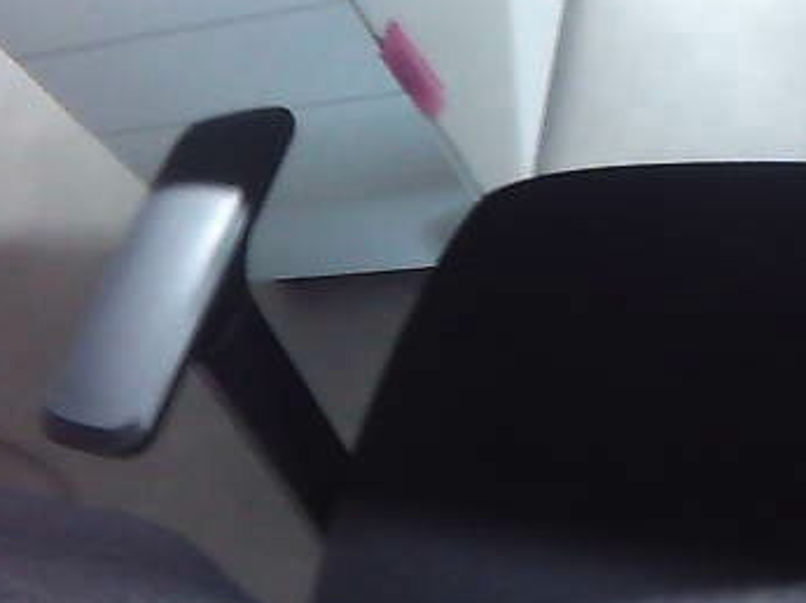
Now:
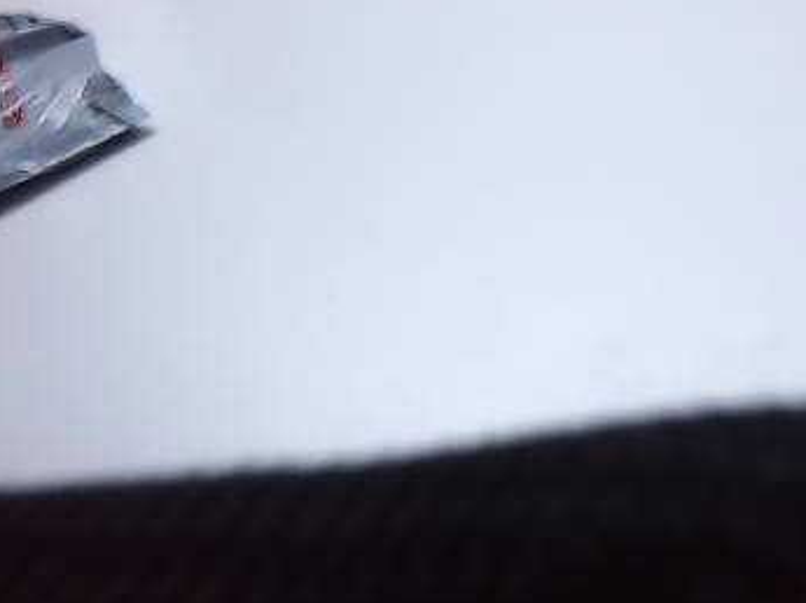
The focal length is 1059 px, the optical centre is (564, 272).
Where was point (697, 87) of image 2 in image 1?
out of view
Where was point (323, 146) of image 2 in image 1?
out of view
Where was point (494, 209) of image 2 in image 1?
out of view
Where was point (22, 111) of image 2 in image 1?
out of view
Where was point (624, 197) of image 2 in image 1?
out of view
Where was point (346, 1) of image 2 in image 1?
out of view
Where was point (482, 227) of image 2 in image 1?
out of view
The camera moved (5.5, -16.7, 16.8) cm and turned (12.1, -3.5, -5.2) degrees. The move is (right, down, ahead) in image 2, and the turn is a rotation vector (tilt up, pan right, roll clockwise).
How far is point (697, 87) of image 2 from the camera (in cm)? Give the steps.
In image 1: out of view, so can't triangulate
Depth ≈ 53.3 cm
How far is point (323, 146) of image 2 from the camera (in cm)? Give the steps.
In image 1: out of view, so can't triangulate
Depth ≈ 62.0 cm
